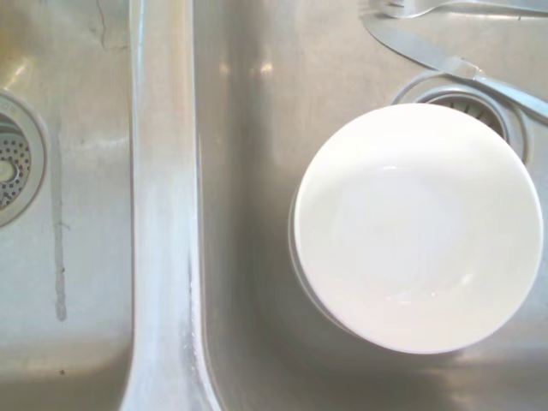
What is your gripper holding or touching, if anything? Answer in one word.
Nothing
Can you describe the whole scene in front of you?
I'm looking down at a metal sink with two basins separated by a raised strip. The right basin holds what looks like a stack of white bowls partly covering the drain, with a knife and a fork near the top right. The left basin has a drain with a strainer and a dark streak on its surface, but no dishes in view.
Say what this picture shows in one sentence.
It shows a metal double sink seen from above, with white bowls and some cutlery in the right basin.
is the surface at column 119, row 263 more distant from the lens than the divider at pixel column 163, row 214
Return a boolean.
True
